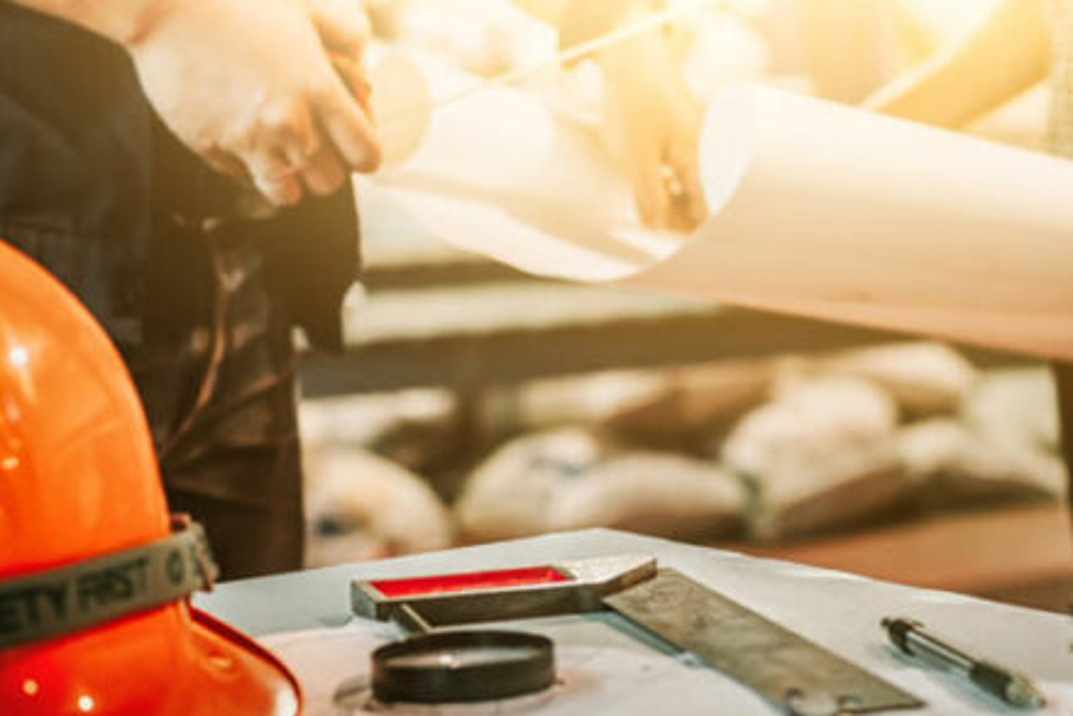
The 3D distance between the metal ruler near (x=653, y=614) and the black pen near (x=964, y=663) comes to 0.16 metres.
